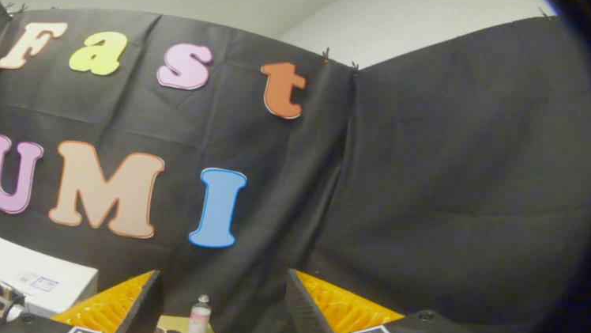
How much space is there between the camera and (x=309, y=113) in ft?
3.350

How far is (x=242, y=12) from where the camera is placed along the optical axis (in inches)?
63.69

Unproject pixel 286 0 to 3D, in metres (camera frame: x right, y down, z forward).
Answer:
(0.035, -1.382, 1.492)

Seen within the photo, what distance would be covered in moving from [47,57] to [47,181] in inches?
21.89

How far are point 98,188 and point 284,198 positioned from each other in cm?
65.1

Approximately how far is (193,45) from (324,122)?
0.640 m

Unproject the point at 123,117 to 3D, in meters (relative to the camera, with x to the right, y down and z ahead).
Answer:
(-0.561, -0.192, 0.682)

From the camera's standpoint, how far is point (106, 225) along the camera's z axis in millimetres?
611

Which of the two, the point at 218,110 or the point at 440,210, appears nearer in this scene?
the point at 440,210

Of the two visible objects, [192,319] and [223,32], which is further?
[223,32]

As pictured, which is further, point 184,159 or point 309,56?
point 309,56

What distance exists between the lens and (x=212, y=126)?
0.832 meters

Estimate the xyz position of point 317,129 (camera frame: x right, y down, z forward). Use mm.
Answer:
(92, -168, 1012)

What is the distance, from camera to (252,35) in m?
0.976

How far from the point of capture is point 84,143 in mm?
591

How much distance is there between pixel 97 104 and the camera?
2.040 feet

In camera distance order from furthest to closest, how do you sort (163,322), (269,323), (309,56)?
(309,56) > (269,323) > (163,322)

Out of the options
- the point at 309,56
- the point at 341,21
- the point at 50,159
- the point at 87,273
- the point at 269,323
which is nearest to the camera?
the point at 87,273

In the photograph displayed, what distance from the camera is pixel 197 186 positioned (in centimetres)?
78.7

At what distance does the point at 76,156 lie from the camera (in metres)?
0.569

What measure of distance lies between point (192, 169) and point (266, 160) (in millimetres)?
273

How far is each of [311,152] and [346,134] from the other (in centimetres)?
18.9

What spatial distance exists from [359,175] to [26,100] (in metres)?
1.269
